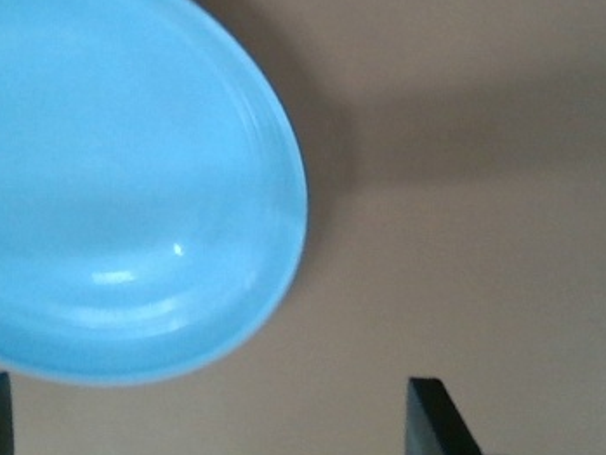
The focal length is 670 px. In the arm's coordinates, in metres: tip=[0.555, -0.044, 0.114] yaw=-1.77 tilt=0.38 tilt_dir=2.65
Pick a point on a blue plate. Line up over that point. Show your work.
Blue plate: pixel (46, 157)
Spot straight below the gripper: (259, 175)
Offset right in the picture ~ -0.088 m
Offset up in the picture ~ 0.001 m
Picture right, in the arm's axes = (cos(yaw), sin(yaw)) = (cos(-1.77), sin(-1.77)) = (-0.198, -0.980)
Picture up, in the arm's axes = (-sin(yaw), cos(yaw)) = (0.980, -0.198)
Move = offset right * picture right + offset up * picture up = -0.088 * (-0.198, -0.980) + 0.001 * (0.980, -0.198) = (0.018, 0.086) m
Goal = tip + move = (0.555, -0.044) + (0.018, 0.086) = (0.573, 0.042) m
Distance to move = sqrt(0.018**2 + 0.086**2) = 0.088 m
Already lined up (within 0.02 m)? 0.088 >= 0.02, so no
